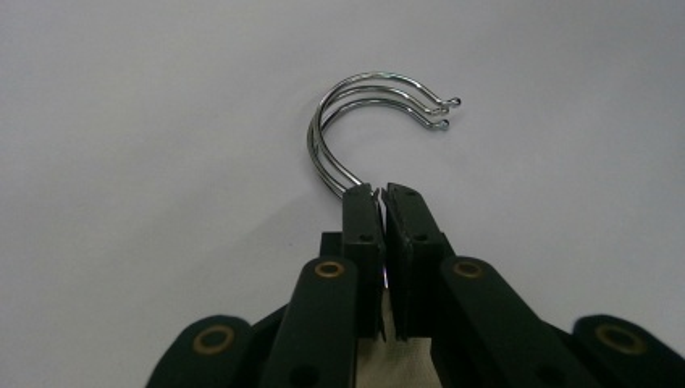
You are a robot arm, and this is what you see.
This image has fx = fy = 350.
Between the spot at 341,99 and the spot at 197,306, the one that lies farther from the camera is the spot at 341,99.
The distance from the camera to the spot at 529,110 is 14 cm.
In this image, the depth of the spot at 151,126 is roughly 13 cm.
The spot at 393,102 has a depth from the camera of 14 cm.
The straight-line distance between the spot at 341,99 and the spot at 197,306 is 9 cm.
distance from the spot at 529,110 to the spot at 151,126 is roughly 15 cm
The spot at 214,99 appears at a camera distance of 13 cm.
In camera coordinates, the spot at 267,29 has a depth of 15 cm.
